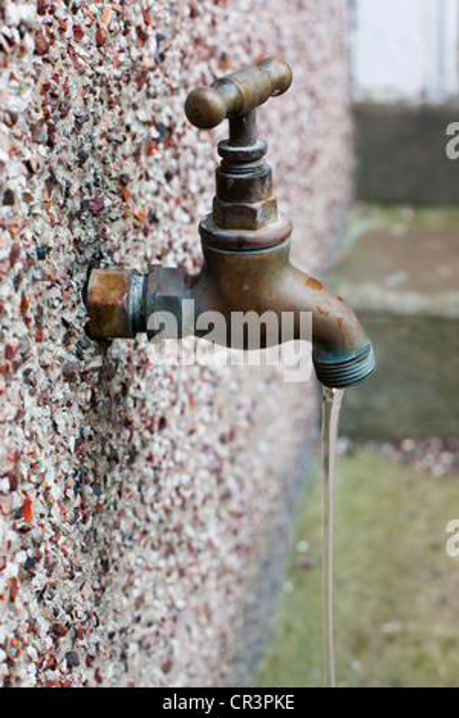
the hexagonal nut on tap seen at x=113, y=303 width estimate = 31 mm
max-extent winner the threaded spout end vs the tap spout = The tap spout
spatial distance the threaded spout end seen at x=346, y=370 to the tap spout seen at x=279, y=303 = 45 mm
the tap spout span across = 40 mm
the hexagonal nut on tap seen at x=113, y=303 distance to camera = 603 mm
